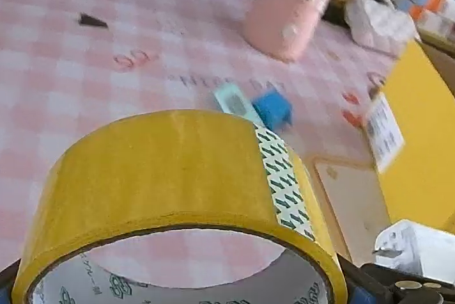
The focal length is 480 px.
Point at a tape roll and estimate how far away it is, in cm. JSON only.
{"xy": [144, 175], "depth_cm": 10.4}
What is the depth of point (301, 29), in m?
0.55
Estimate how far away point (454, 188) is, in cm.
32.0
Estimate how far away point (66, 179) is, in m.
0.11
